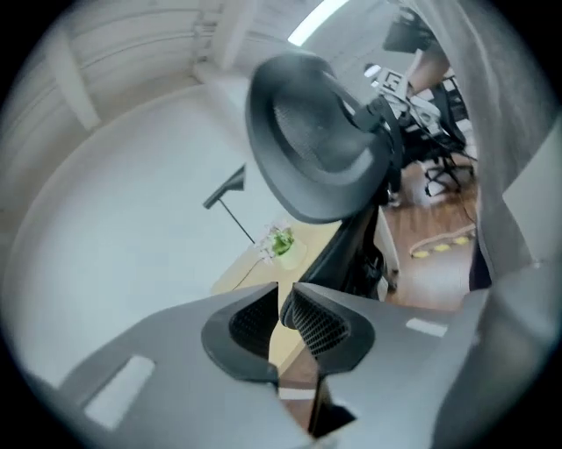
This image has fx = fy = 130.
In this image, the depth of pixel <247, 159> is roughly 1325mm.
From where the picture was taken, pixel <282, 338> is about 269mm away.
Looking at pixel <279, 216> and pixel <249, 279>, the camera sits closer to pixel <249, 279>.
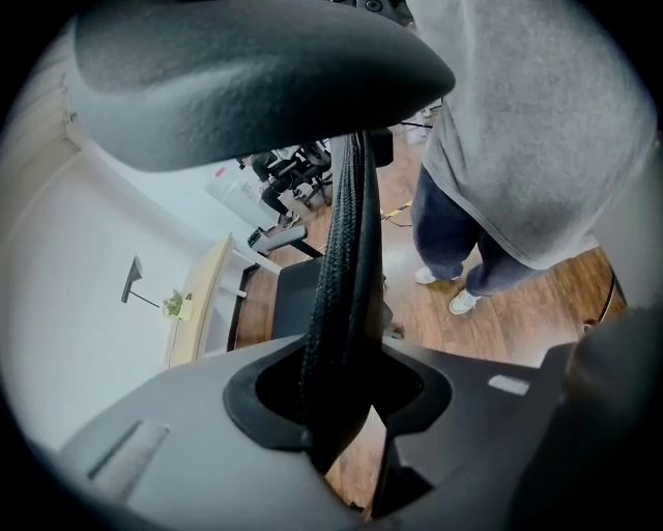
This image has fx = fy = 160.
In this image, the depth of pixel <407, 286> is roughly 934mm.
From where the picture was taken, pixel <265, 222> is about 2207mm away.
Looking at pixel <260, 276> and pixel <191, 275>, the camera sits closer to pixel <191, 275>.
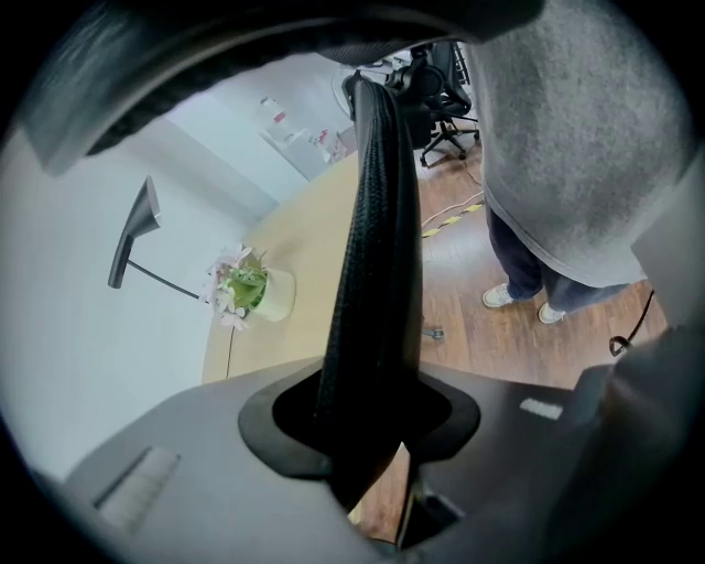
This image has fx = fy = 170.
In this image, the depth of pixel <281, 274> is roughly 383mm.
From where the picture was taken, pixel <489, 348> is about 653mm away.
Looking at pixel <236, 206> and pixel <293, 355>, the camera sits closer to pixel <293, 355>.
